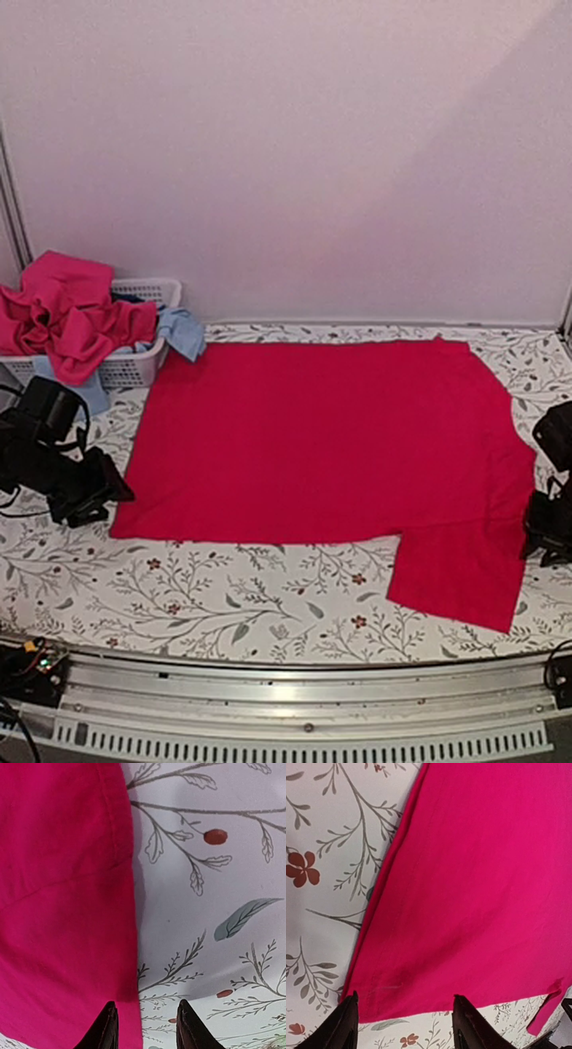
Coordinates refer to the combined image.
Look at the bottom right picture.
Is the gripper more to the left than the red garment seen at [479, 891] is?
yep
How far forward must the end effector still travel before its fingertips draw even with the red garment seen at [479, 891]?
0.073 metres
